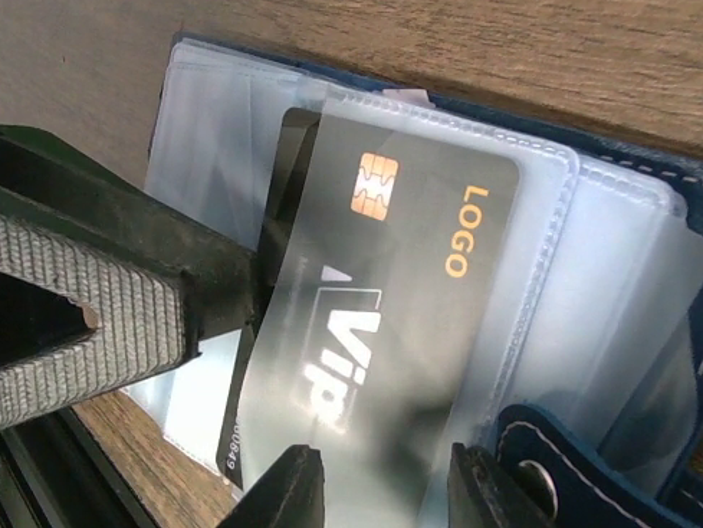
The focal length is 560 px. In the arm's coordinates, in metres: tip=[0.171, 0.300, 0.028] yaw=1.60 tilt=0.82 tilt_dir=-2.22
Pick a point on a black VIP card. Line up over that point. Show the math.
Black VIP card: pixel (386, 223)
Where the gripper would land: (406, 473)
Error right in the image ≈ -0.001 m
Error up in the image ≈ 0.044 m
Image right, in the arm's axes = (cos(yaw), sin(yaw)) = (cos(1.60), sin(1.60)) = (-0.029, 1.000)
Image up, in the arm's axes = (-sin(yaw), cos(yaw)) = (-1.000, -0.029)
Move = error right × image right + error up × image up = -0.001 × (-0.029, 1.000) + 0.044 × (-1.000, -0.029) = (-0.044, -0.002) m
New position = tip + move = (0.171, 0.300) + (-0.044, -0.002) = (0.127, 0.298) m
Length of the move = √((-0.044)² + (-0.002)²) = 0.044 m
Lined up to begin with (within 0.02 m)? 0.044 ≥ 0.02, so no
